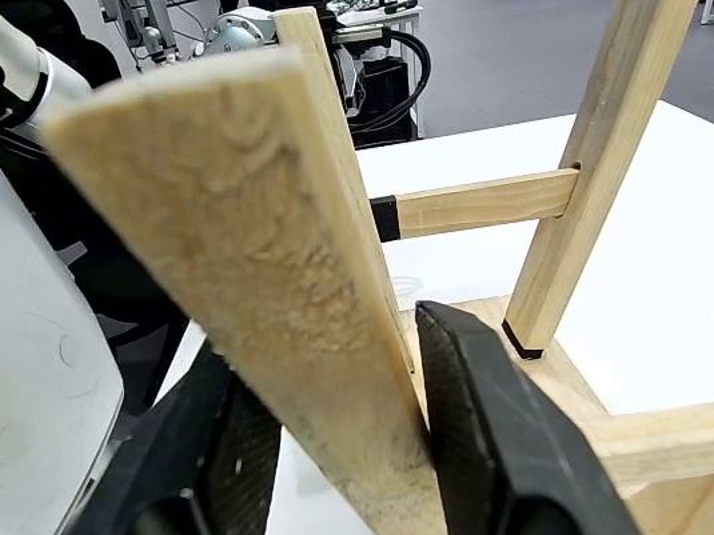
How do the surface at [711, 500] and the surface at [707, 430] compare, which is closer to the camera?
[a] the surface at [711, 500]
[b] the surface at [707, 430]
b
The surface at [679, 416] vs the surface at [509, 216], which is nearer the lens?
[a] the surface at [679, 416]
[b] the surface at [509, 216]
a
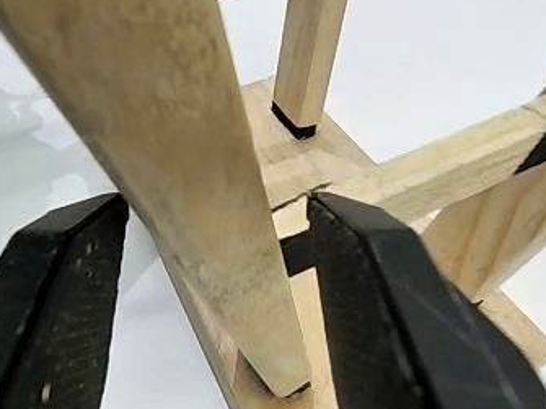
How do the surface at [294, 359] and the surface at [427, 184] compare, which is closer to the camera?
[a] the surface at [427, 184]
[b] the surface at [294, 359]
a
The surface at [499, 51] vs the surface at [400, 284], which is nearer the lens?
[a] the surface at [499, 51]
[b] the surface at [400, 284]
b
